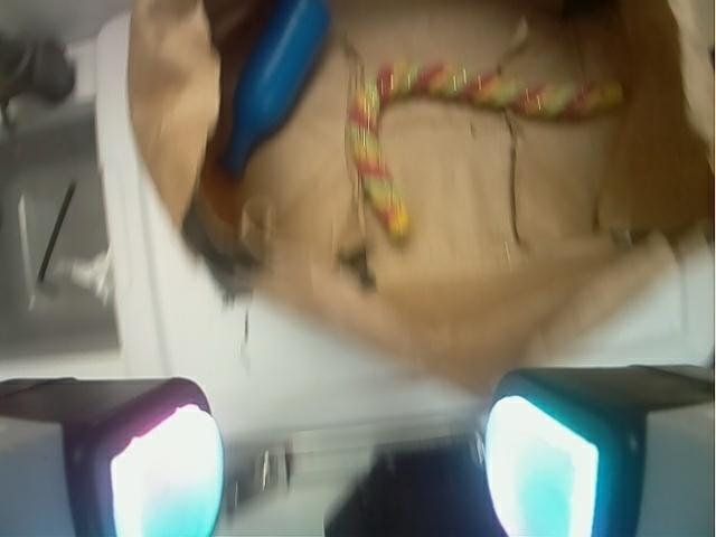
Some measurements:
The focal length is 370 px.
**Question:** How far is the spot at pixel (416,36) from where the picture was taken in mm?
**Answer:** 233 mm.

**Question:** How far apart are the spot at pixel (416,36) and the spot at pixel (241,206) in real space, point to point in mm?
**Answer:** 159 mm.

**Question:** Check whether the distance from the camera to the spot at pixel (386,147) exceeds 300 mm.
**Answer:** No.

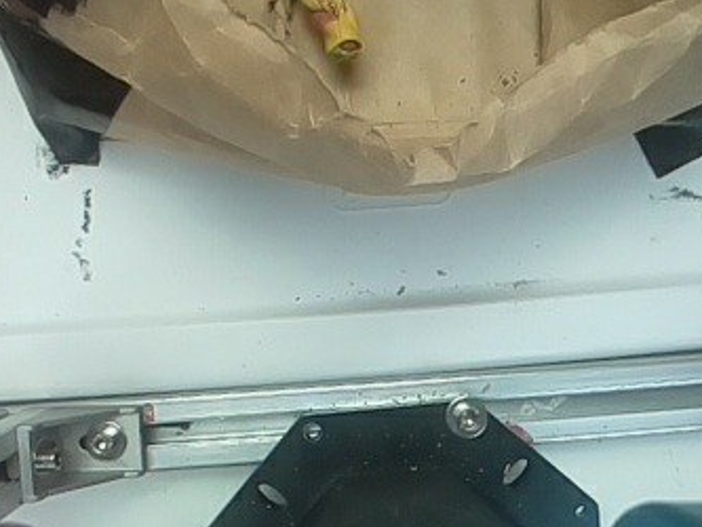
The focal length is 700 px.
**Question:** How far is the spot at pixel (51,382) from where the picture was taken in mm?
**Answer:** 269 mm.

**Question:** How far apart are the spot at pixel (176,171) and the spot at pixel (36,289) in real space, point to point in mm?
**Answer:** 73 mm.

**Question:** Check whether the distance from the camera to the spot at pixel (176,171) exceeds 600 mm.
**Answer:** No.

